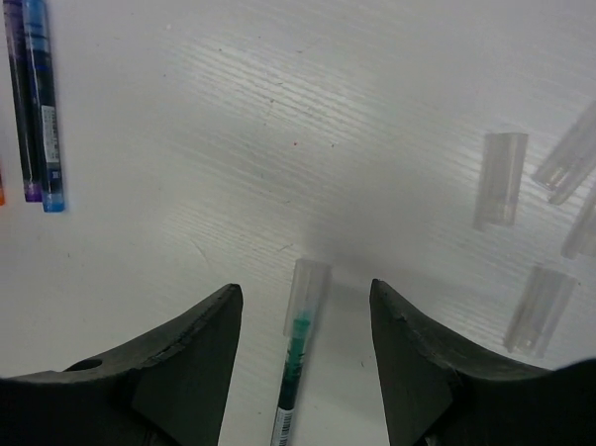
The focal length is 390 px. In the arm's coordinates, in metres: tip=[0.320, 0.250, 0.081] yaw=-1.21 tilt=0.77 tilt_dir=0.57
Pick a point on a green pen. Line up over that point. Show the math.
Green pen: pixel (311, 277)
Spot straight below the gripper: (328, 266)
Gap right in the image ≈ -0.010 m
Gap up in the image ≈ -0.006 m
Image right, in the arm's axes = (cos(yaw), sin(yaw)) = (cos(-1.21), sin(-1.21)) = (0.353, -0.936)
Image up, in the arm's axes = (-sin(yaw), cos(yaw)) = (0.936, 0.353)
Move = gap right × image right + gap up × image up = -0.010 × (0.353, -0.936) + (-0.006) × (0.936, 0.353) = (-0.009, 0.007) m
Goal = tip + move = (0.320, 0.250) + (-0.009, 0.007) = (0.311, 0.257) m
Length of the move = √((-0.009)² + 0.007²) = 0.011 m
Lined up to begin with (within 0.02 m)? 0.011 < 0.02, so yes
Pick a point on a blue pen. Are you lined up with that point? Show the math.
Blue pen: pixel (36, 19)
Spot straight below the gripper: (328, 266)
Gap right in the image ≈ -0.147 m
Gap up in the image ≈ 0.127 m
Image right, in the arm's axes = (cos(yaw), sin(yaw)) = (cos(-1.21), sin(-1.21)) = (0.353, -0.936)
Image up, in the arm's axes = (-sin(yaw), cos(yaw)) = (0.936, 0.353)
Move = gap right × image right + gap up × image up = -0.147 × (0.353, -0.936) + 0.127 × (0.936, 0.353) = (0.067, 0.182) m
Goal = tip + move = (0.320, 0.250) + (0.067, 0.182) = (0.387, 0.432) m
Length of the move = √(0.067² + 0.182²) = 0.194 m
Lined up (within 0.02 m)? 0.194 ≥ 0.02, so no
